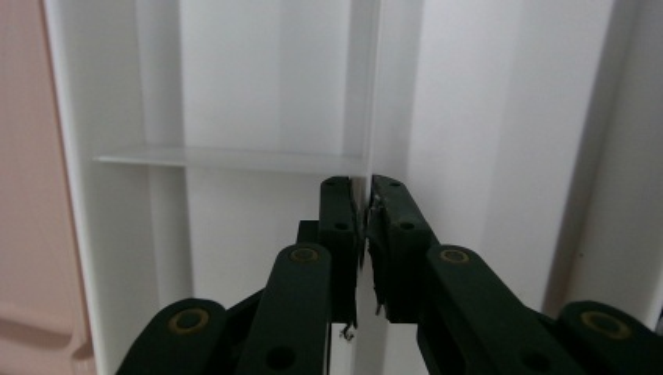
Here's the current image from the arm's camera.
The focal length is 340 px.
From the camera, how far is the point at (576, 167) in millimetres? 150mm
How far into the scene is the point at (607, 164), counting from the camera in millimetres? 139mm
Which one's nearer, the point at (477, 124) or the point at (191, 333)? the point at (191, 333)
From the camera's point of view, is the point at (410, 142) more than 300mm away? no
Give me the range from the camera to the point at (469, 108). Measure in millimetres. 148mm
Is distance camera to the point at (449, 78) smaller than 300mm? yes
So how far is the point at (607, 164) from the point at (410, 142) in millimetres? 80mm
